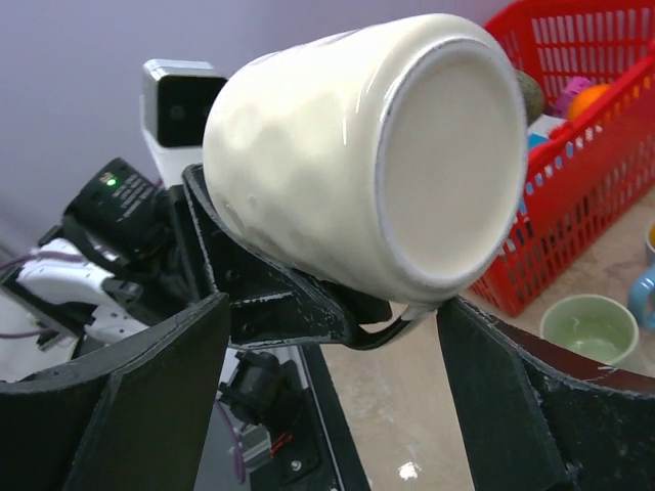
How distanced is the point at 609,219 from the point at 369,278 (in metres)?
0.59

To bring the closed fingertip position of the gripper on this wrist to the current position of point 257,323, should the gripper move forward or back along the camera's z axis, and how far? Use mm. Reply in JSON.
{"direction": "forward", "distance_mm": 55}

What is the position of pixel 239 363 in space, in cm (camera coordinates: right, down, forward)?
(-12.9, 15.1, 54.3)

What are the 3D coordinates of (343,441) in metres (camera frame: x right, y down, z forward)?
(0.011, 0.265, 0.561)

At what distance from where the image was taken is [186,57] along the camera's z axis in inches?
23.15

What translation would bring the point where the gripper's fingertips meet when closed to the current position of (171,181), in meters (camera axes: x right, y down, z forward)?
(-0.088, -0.056, 0.070)

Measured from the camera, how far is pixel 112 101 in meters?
0.59

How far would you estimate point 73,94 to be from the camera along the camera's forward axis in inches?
22.50

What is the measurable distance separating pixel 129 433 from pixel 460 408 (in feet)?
0.30

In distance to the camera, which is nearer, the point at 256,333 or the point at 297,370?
the point at 256,333

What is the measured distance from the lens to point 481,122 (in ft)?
0.37

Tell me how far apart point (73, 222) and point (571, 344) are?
525 millimetres

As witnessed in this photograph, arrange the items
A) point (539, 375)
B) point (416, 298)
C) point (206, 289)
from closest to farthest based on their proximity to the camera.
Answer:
1. point (539, 375)
2. point (416, 298)
3. point (206, 289)

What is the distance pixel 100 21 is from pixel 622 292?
775 mm

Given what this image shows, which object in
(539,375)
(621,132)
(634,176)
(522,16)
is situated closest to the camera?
(539,375)

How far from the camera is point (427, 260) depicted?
0.11 metres

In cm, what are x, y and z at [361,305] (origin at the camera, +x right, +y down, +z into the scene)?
(1.1, 2.3, 17.5)

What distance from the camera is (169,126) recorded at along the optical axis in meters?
0.22

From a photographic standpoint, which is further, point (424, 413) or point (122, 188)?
point (424, 413)

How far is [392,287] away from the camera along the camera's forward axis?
0.360 feet

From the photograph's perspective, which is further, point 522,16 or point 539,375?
point 522,16

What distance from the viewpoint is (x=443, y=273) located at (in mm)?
113

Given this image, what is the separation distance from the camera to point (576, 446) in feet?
0.21

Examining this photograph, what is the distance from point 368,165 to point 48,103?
26.12 inches

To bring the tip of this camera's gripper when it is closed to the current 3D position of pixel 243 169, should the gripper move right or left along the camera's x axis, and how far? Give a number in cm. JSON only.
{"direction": "left", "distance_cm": 2.7}

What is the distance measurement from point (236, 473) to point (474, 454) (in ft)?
1.98

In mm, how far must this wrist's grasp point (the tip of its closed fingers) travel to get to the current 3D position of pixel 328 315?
20
